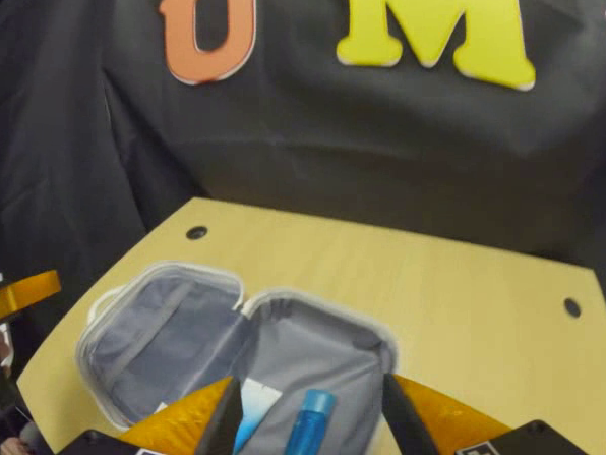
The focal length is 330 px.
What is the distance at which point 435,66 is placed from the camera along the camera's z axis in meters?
0.409

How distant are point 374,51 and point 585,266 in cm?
61.2

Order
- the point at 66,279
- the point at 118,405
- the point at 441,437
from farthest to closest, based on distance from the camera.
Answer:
the point at 66,279 > the point at 118,405 > the point at 441,437

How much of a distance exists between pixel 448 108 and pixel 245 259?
0.425m

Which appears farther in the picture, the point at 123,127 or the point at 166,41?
the point at 123,127

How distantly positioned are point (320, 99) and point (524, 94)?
32.6cm

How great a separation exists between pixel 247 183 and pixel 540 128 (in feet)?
1.778

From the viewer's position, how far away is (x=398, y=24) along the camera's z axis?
38.4 centimetres

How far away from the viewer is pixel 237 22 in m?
0.447

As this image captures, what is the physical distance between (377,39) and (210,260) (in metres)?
0.488

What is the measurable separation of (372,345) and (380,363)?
0.027m

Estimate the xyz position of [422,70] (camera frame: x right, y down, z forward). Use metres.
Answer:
(0.173, -0.267, 0.420)

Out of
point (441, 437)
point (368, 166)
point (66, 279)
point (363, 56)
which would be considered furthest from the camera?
point (66, 279)

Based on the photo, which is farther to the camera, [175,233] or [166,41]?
[175,233]

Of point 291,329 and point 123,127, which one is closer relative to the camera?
point 291,329

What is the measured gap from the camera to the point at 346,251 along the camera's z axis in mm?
546

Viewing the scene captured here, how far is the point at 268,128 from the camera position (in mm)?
566

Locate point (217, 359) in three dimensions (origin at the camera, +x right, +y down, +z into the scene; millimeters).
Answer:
(-97, 165, 335)

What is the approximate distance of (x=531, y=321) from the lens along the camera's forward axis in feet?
1.341

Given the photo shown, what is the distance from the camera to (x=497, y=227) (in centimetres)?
53.3

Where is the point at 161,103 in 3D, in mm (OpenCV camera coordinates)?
(-252, -262, 526)

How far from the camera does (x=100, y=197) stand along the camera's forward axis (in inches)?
23.27

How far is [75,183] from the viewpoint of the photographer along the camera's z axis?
0.560m
